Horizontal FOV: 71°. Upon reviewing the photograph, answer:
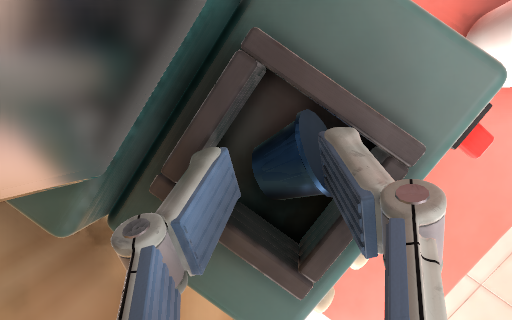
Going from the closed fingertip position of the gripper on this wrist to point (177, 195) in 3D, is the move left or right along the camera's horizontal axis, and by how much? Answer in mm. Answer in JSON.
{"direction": "left", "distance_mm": 31}

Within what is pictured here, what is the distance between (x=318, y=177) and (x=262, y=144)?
0.03m

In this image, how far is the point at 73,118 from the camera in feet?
0.33

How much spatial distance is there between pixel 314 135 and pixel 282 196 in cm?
2.9

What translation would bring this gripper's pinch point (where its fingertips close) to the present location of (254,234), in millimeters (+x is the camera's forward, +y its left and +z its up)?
(27, 8, -25)

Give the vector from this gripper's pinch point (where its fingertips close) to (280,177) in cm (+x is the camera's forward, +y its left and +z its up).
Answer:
(1.5, -0.2, 0.0)

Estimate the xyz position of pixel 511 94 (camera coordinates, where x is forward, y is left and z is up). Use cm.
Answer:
(36.0, -25.7, 6.6)

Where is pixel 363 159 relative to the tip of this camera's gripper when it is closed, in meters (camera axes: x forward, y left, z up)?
(-0.022, -0.024, 0.007)

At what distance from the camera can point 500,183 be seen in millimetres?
376

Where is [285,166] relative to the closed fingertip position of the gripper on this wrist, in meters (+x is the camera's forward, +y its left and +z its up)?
(0.012, -0.004, 0.004)

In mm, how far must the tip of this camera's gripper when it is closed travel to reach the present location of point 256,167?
23

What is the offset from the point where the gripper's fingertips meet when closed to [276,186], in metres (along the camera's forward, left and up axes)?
(0.018, -0.001, -0.004)

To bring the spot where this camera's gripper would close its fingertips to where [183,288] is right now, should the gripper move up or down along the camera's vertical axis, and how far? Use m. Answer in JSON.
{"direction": "down", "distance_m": 0.031}

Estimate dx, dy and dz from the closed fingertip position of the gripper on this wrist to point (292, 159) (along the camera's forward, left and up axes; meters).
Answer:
(0.009, -0.007, 0.007)

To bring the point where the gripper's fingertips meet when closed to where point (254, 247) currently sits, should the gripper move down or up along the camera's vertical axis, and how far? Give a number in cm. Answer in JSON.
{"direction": "down", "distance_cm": 2.9}

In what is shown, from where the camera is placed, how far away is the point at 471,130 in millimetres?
167

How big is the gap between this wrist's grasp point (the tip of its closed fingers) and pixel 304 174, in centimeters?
1.4

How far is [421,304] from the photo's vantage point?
63 mm

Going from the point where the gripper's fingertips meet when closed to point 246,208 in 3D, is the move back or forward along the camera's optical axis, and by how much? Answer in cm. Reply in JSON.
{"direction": "forward", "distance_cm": 4.7}

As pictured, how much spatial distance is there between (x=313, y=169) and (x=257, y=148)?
0.03 metres
